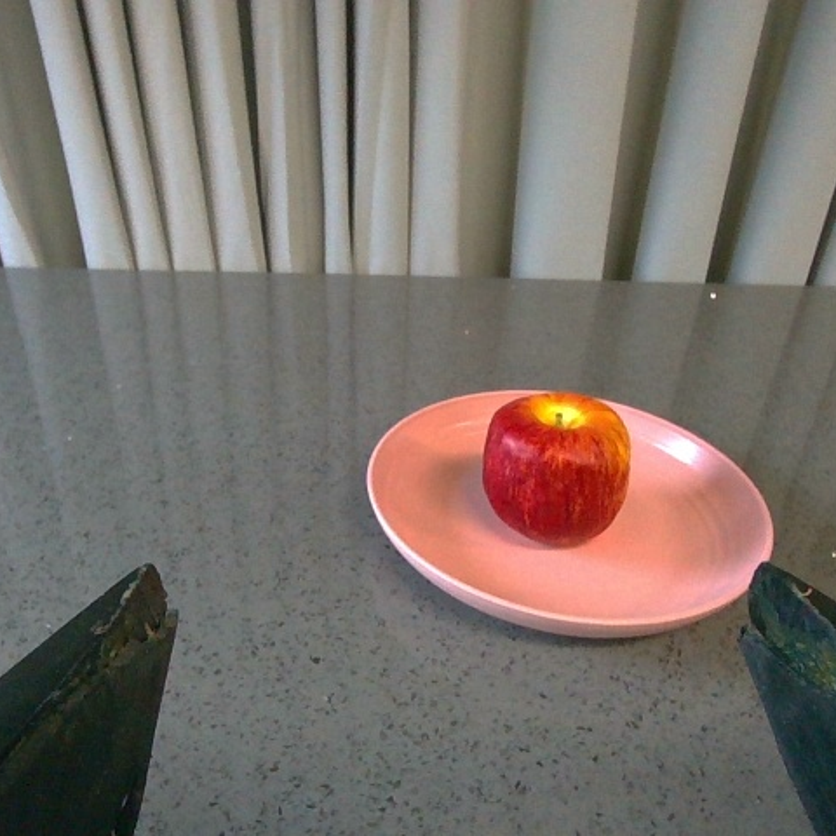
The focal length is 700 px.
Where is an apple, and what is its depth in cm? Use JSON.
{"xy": [558, 467], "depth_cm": 30.2}
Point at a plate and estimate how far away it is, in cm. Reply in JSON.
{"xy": [697, 558], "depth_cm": 32.8}
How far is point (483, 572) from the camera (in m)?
0.323
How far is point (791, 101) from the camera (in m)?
0.638
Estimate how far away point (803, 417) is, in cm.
47.5
